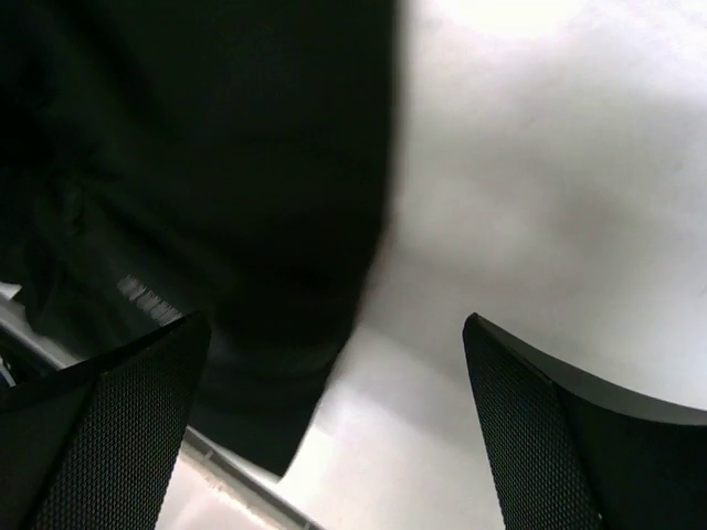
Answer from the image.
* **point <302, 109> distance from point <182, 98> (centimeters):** 5.3
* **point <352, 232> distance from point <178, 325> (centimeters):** 6.9
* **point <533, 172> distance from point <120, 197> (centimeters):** 18.0
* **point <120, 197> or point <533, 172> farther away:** point <120, 197>
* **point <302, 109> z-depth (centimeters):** 14.5
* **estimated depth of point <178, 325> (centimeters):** 12.6
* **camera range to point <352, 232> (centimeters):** 16.1
